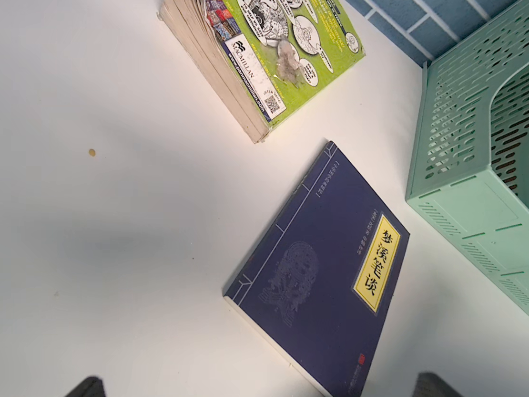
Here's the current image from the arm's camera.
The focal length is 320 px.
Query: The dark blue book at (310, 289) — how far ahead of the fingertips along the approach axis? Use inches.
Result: That'd be 5.3 inches.
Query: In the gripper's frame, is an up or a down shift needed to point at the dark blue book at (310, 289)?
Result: Move down.
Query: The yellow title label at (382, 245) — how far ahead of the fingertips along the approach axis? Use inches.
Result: That'd be 7.8 inches.
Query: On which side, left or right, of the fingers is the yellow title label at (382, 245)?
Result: From what I can see, right.
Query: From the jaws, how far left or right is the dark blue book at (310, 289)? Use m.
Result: Maybe 0.040 meters right.
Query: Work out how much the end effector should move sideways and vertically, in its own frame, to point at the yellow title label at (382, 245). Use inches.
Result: You'd move 4.8 inches right and 3.7 inches down.
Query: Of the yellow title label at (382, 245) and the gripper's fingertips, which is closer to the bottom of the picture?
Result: The gripper's fingertips are closer to the bottom edge than the yellow title label at (382, 245).
